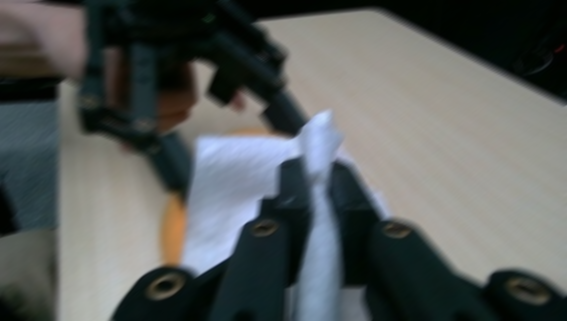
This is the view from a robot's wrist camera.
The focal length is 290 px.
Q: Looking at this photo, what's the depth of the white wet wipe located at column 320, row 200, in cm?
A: Approximately 8.9 centimeters.
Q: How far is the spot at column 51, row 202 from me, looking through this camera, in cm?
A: Approximately 103.9 centimeters.
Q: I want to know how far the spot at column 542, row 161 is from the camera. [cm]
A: Approximately 31.1 centimeters.
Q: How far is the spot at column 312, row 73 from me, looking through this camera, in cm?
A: Approximately 41.3 centimeters.
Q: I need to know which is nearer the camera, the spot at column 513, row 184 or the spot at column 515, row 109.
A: The spot at column 513, row 184.
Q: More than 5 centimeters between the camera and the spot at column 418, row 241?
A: Yes.
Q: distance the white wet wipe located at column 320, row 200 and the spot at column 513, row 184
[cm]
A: Approximately 29.0 centimeters.
